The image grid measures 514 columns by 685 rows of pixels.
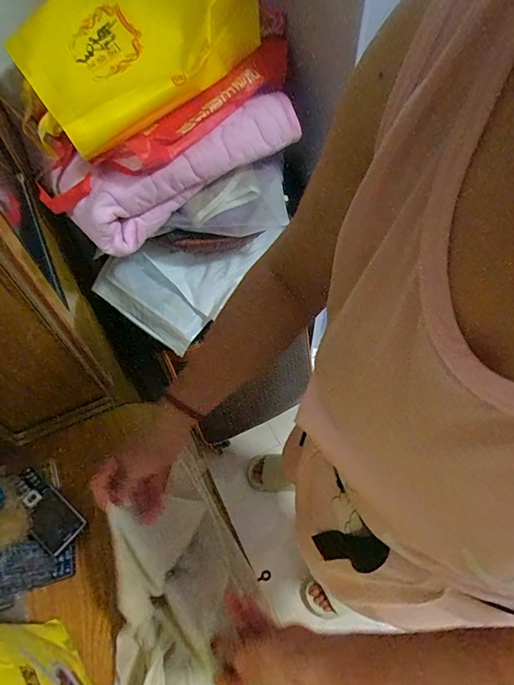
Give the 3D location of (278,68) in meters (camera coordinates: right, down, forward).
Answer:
(0.040, -0.495, 0.723)

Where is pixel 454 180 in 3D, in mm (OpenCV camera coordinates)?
(92, -75, 186)

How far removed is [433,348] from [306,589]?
1.074m

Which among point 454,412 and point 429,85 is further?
point 454,412

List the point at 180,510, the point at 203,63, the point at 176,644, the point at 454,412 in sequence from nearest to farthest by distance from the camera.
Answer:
the point at 454,412 < the point at 176,644 < the point at 180,510 < the point at 203,63

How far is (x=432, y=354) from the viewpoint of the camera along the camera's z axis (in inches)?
8.48

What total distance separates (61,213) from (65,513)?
527 millimetres

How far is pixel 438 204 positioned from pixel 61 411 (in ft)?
2.040

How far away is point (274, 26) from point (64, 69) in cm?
37.4

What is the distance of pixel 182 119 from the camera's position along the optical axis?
0.717 m

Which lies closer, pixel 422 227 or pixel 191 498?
pixel 422 227

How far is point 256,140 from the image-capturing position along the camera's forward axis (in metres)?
0.717

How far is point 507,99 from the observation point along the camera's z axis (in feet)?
0.534

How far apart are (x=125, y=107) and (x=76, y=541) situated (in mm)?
660

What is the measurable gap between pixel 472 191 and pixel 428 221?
23mm

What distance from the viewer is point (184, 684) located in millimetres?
454

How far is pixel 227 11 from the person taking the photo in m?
0.632

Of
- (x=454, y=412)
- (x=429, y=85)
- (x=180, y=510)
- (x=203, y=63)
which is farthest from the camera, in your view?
(x=203, y=63)

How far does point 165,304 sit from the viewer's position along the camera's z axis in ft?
2.861

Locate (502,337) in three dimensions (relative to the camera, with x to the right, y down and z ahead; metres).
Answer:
(0.112, -0.002, 0.184)

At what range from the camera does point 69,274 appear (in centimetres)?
82.6

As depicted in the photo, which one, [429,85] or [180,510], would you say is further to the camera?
[180,510]

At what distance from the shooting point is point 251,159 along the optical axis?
0.738m
